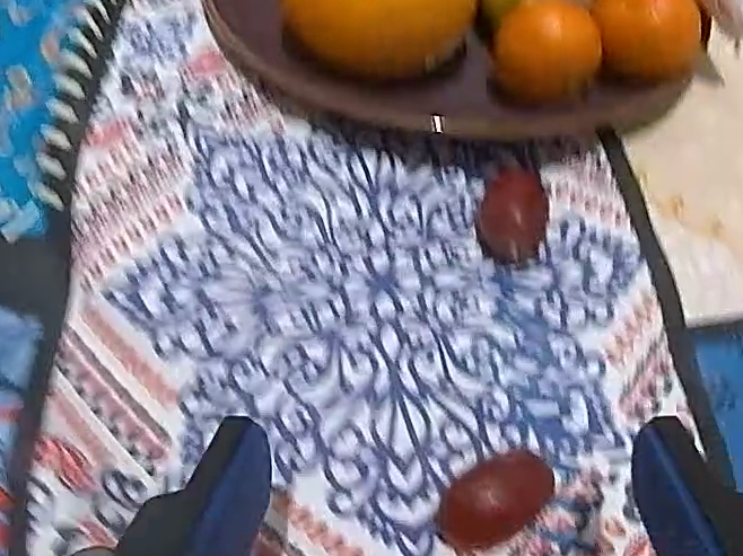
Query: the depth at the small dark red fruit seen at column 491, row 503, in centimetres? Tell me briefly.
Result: The small dark red fruit seen at column 491, row 503 sits 14 centimetres from the camera.
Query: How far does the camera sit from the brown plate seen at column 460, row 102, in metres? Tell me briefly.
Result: The brown plate seen at column 460, row 102 appears at a camera distance of 0.22 metres.
